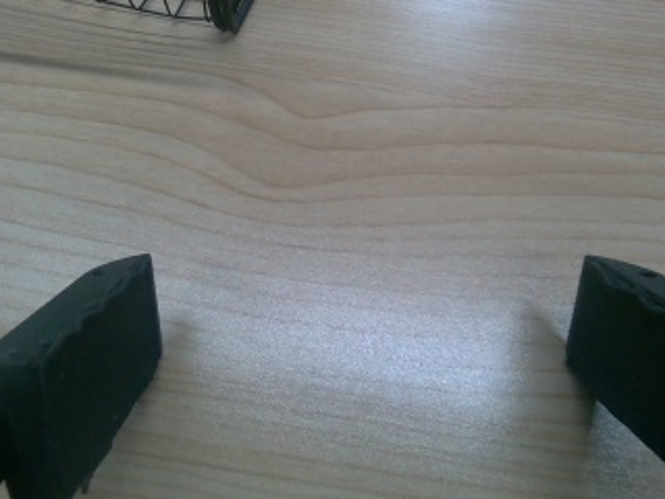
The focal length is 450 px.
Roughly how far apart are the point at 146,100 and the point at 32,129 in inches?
1.33

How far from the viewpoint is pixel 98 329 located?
65mm

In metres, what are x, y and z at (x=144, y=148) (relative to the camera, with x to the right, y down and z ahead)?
(-0.053, -0.029, 0.127)

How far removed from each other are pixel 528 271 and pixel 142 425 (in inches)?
3.75

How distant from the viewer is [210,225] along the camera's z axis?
4.56 inches

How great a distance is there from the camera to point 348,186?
0.122 m

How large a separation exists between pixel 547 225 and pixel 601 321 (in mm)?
43

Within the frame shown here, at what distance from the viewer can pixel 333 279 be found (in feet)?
0.360

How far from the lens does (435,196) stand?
0.121m

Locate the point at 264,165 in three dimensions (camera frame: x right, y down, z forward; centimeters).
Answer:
(-1.9, -2.3, 12.5)

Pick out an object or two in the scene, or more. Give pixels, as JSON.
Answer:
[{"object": "basket", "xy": [227, 11]}]

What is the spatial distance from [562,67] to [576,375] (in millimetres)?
97

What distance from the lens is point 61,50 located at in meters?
0.144

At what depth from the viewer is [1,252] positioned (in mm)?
112

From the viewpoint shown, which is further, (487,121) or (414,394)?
(487,121)

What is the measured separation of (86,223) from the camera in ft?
0.381
